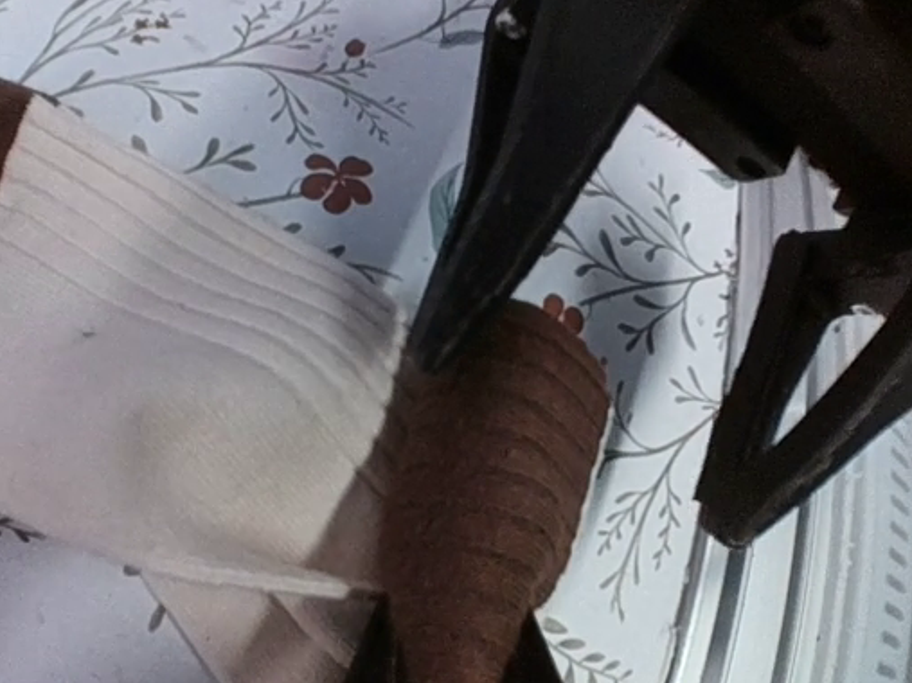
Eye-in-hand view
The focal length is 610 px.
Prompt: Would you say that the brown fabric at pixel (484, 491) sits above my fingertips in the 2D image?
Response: yes

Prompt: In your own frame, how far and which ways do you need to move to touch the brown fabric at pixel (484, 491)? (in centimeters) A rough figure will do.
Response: right: 0 / up: 3 / forward: 0

